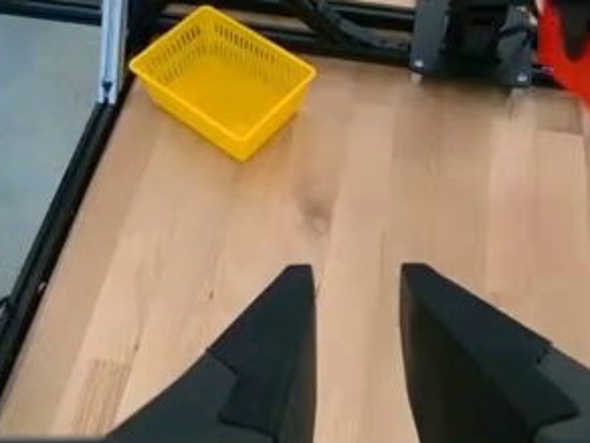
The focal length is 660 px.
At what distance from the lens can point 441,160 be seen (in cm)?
64.3

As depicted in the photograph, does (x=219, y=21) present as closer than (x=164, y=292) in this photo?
No

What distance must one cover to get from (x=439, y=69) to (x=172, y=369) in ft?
1.309

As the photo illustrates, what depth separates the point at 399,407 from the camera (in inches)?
20.66

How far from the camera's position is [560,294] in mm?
575

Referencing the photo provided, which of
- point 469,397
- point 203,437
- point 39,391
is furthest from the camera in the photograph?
point 39,391

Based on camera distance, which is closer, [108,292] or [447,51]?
[108,292]

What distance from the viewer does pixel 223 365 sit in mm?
69

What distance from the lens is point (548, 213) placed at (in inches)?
24.22

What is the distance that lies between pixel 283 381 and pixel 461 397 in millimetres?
26

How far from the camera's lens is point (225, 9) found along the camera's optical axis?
2.402ft

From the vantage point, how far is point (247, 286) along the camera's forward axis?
575 millimetres

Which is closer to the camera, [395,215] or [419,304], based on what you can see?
[419,304]

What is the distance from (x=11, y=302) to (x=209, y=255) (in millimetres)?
172

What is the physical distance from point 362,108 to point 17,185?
3.561ft

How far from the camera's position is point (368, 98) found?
2.236 ft

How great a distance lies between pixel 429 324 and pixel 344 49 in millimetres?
640

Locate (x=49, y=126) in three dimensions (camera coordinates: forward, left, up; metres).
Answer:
(1.579, 0.602, 0.234)

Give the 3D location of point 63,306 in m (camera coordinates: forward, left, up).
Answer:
(0.563, 0.199, -0.072)

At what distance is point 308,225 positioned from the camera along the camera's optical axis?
60.5 cm

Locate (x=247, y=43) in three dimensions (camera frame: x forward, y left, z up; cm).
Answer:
(66.3, 4.9, 18.4)

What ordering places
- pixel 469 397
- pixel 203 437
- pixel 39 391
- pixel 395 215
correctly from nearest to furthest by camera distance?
pixel 203 437
pixel 469 397
pixel 39 391
pixel 395 215

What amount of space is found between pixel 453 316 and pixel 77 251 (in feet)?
1.806
